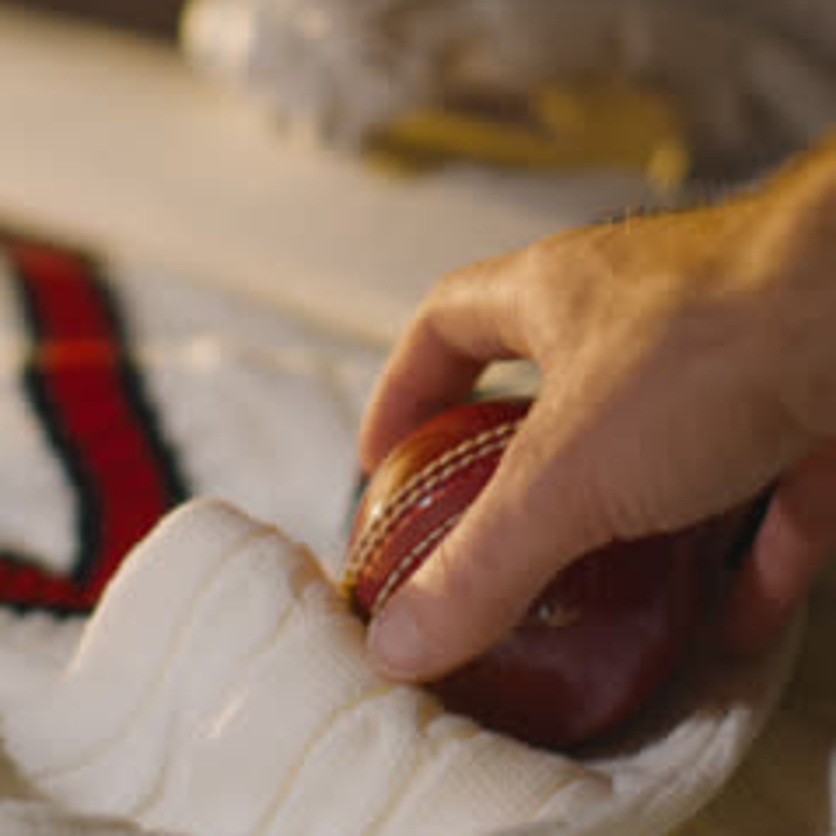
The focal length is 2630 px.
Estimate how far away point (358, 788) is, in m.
0.491
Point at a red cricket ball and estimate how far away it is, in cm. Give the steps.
Location: (575, 613)
Opposite edges: (376, 473), (662, 683)
Apparent size = √((662 - 376)² + (683 - 473)²) = 355 px
True size ≈ 7.0 cm
Depth = focal length · true size / apparent size = 2630 · 7.0 / 355 = 51.9 cm
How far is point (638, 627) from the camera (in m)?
0.517
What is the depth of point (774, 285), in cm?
46.3
